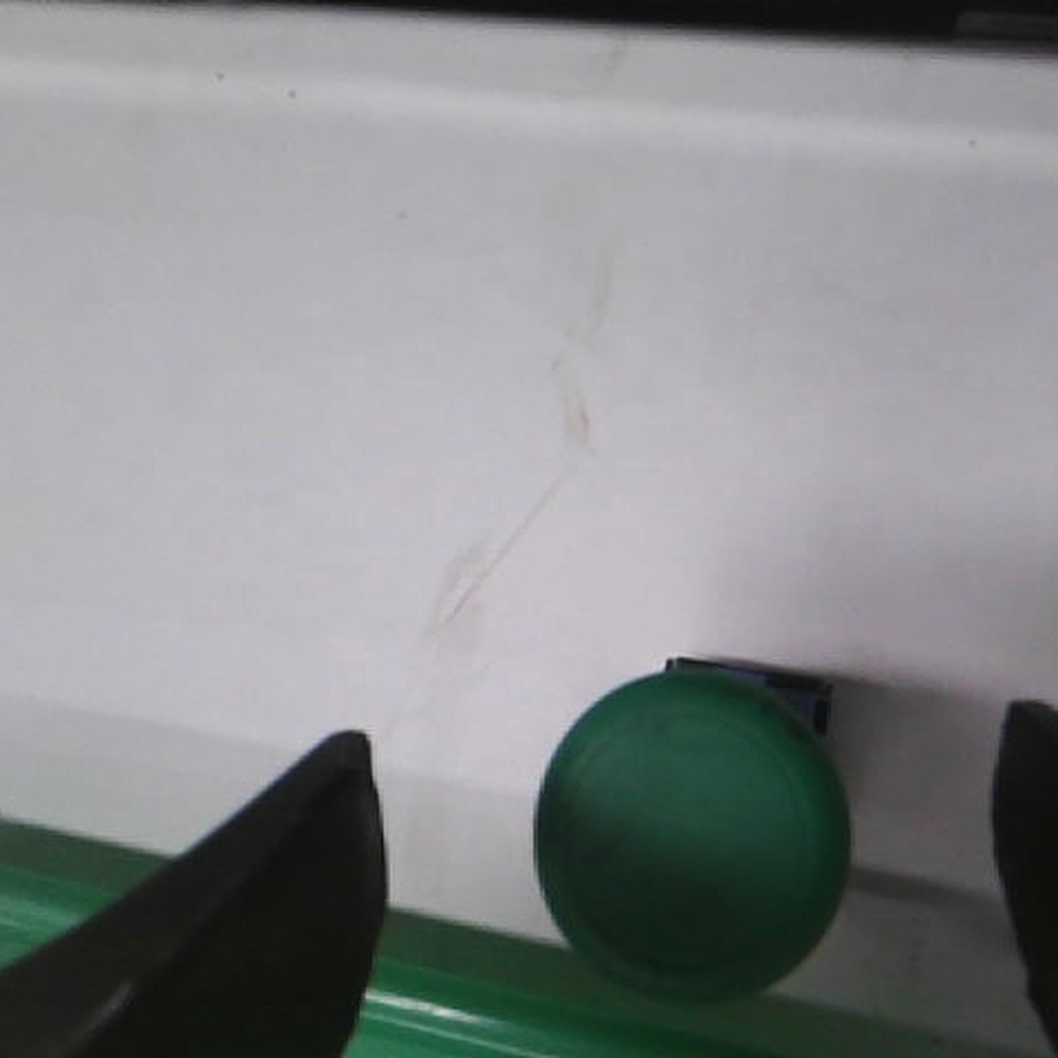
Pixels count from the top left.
the green button at pixel 691,810 span across (mm): 38
the green button at pixel 691,810 depth (mm): 131
